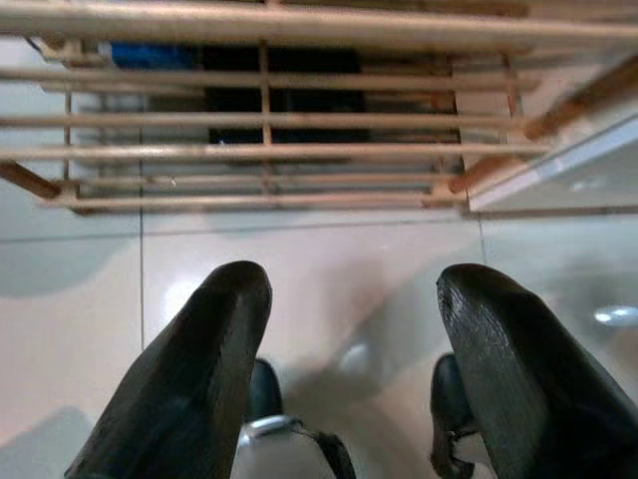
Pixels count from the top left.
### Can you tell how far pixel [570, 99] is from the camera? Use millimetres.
363 millimetres, roughly.

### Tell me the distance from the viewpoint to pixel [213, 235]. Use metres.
Maybe 0.651 metres.

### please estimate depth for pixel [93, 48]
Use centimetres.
It's 55.0 centimetres away.

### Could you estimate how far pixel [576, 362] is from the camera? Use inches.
About 2.4 inches.

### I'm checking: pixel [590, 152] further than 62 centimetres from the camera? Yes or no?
no

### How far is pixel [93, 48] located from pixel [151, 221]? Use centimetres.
25.1 centimetres or so.

